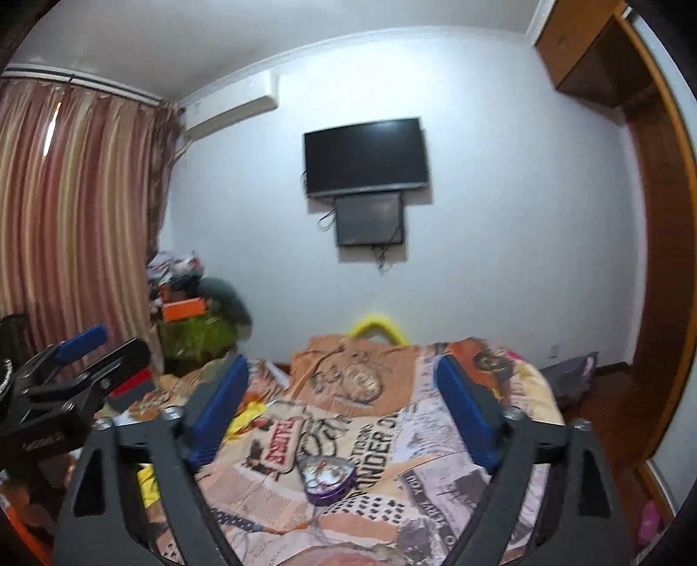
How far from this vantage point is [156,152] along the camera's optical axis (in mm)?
1665

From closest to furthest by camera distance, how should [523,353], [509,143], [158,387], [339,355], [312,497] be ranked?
[312,497] < [339,355] < [158,387] < [509,143] < [523,353]

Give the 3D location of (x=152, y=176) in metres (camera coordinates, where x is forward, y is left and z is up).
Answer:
(1.691, 1.549, 0.919)

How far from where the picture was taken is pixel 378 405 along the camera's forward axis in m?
0.707

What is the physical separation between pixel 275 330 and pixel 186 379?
0.811 metres

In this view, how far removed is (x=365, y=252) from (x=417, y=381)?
0.947m

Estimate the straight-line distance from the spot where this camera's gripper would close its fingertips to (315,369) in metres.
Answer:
0.697

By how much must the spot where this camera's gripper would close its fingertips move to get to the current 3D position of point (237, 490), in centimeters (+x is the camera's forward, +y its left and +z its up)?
(21.1, 17.7, -31.0)

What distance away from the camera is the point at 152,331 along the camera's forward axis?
61.23 inches

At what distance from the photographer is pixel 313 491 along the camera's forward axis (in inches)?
13.14

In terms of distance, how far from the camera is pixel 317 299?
1.732 meters

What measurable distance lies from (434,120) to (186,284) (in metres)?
1.868

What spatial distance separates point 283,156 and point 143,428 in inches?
73.48

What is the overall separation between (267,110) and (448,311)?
73.89 inches

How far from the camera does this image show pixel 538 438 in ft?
0.207

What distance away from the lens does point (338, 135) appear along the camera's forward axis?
1456 mm

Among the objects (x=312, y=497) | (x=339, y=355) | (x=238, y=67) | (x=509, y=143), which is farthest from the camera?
(x=238, y=67)

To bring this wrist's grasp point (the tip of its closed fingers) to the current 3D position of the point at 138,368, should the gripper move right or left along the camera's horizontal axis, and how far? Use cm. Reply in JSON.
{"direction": "left", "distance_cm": 11.4}

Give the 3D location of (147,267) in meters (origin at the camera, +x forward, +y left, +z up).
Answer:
(1.716, 1.503, 0.157)

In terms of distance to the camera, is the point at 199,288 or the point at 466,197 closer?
the point at 466,197

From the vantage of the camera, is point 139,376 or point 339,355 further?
point 139,376

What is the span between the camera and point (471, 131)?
1290 mm

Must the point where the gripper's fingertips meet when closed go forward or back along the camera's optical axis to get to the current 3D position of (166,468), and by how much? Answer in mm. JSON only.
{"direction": "back", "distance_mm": 76}

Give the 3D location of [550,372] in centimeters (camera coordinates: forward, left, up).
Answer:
(121.9, -130.2, -52.1)

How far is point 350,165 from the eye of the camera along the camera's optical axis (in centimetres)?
146.6

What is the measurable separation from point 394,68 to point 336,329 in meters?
1.823
